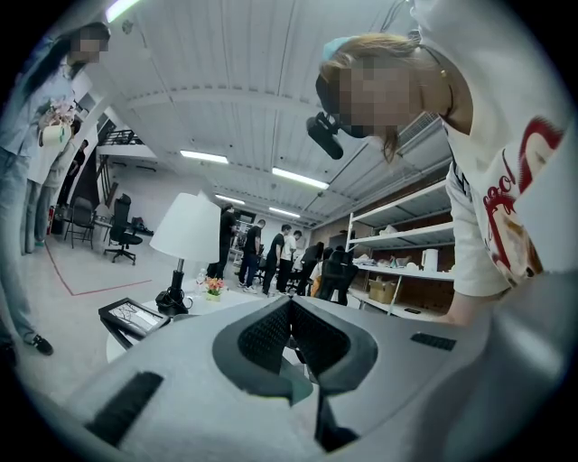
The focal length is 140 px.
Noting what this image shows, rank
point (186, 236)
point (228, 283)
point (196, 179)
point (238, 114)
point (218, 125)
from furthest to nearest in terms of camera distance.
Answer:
point (196, 179)
point (228, 283)
point (218, 125)
point (238, 114)
point (186, 236)

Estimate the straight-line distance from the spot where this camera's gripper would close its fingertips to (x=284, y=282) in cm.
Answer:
350.0

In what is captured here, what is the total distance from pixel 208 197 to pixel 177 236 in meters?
5.898

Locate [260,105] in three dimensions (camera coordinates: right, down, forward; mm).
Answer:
(-402, -1738, 1464)

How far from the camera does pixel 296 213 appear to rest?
5.446 m

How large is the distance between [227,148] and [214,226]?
333.5 centimetres

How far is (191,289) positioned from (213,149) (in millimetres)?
3357

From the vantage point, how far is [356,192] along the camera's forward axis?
3478 mm

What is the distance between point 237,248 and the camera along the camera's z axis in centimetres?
358.0

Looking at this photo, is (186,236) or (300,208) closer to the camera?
(186,236)

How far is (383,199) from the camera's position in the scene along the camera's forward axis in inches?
104.47

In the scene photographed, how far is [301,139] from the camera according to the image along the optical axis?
2222 millimetres

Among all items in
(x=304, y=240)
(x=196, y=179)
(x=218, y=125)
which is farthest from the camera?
(x=304, y=240)

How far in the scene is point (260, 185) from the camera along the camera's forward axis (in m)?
4.387

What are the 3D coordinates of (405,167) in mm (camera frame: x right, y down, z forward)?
(2233, -1217, 2005)

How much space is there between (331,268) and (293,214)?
386.9cm

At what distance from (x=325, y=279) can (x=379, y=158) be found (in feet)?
7.819

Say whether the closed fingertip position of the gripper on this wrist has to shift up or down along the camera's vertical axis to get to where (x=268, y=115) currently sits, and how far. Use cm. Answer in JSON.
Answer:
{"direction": "up", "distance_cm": 194.3}

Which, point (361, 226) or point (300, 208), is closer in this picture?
point (361, 226)

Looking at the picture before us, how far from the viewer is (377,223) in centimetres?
237.6

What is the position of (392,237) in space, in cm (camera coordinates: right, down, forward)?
(132.8, 9.4, 151.7)

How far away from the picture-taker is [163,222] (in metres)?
0.278

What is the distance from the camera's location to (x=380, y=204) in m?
2.738

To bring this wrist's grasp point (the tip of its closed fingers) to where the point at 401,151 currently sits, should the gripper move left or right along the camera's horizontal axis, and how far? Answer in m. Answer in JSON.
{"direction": "right", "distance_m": 1.658}

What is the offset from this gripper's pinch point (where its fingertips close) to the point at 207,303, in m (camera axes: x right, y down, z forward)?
(-0.601, 0.475, 0.714)

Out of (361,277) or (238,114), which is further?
(361,277)

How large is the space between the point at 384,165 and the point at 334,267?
7.419 ft
